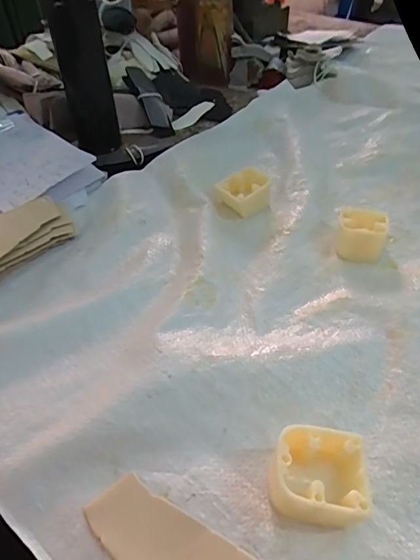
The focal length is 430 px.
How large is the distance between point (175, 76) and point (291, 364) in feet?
2.270

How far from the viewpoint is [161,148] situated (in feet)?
2.077

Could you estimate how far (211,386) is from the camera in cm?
32.4

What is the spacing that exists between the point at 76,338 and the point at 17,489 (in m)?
0.129

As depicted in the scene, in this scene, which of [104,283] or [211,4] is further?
[211,4]

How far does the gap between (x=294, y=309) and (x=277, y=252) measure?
7.9 cm

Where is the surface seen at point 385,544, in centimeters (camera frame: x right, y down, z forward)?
(10.5, 15.9, 25.8)

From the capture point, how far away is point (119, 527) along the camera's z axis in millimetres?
266

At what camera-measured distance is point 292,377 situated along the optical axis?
0.330 metres

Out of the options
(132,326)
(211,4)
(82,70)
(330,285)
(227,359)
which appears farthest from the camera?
(211,4)

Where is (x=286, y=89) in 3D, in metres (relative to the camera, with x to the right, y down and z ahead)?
(0.136, -0.340, 0.769)

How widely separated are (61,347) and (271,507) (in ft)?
0.700

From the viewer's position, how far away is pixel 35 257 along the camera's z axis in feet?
1.505

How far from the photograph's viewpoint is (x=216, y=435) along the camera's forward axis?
30.9 cm

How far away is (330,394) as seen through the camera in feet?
1.075

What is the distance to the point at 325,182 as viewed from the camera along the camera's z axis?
22.10 inches

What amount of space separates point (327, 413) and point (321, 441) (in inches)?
1.76

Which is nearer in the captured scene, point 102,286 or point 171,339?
point 171,339

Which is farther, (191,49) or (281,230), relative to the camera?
(191,49)

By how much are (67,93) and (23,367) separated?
448 millimetres

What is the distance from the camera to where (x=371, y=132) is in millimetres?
647

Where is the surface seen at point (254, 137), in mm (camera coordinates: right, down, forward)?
(67, -217, 651)

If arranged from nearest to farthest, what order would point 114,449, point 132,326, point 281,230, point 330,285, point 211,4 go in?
point 114,449 < point 132,326 < point 330,285 < point 281,230 < point 211,4
